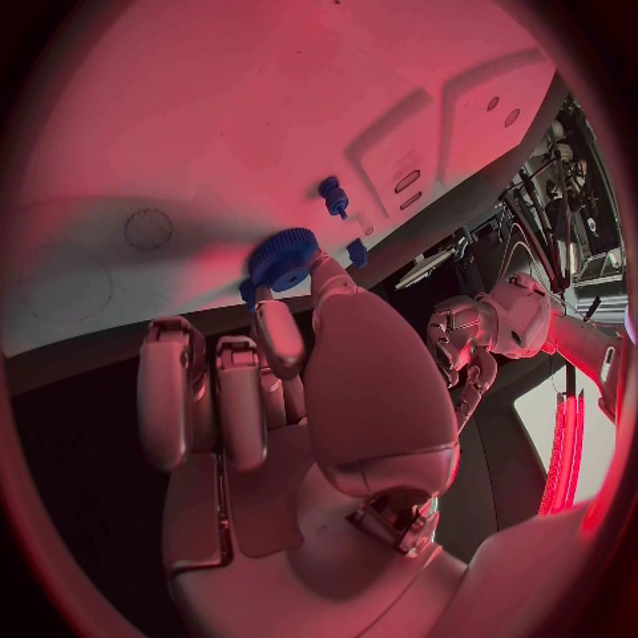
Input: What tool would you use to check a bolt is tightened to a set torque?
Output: A torque wrench.
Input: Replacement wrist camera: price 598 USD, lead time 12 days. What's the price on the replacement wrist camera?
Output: It's 598 USD.
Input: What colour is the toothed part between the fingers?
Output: It's blue.
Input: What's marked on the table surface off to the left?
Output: There are faint circular outlines on it.
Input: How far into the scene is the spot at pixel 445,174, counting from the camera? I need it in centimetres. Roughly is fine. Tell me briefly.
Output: It's about 12 cm away.
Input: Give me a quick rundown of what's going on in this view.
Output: A robot hand is pinching a toothed wheel at the edge of a table, with a few smaller parts lying nearby. Another robotic hand and arm are visible on the right, with equipment in the background. The whole scene is lit with a reddish tint.
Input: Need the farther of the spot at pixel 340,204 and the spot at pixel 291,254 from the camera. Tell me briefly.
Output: The spot at pixel 291,254 lies farther out.
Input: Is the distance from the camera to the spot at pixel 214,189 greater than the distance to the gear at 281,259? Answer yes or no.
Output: No.
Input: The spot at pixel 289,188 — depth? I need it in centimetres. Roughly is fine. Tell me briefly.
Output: Estimated at 9 cm.
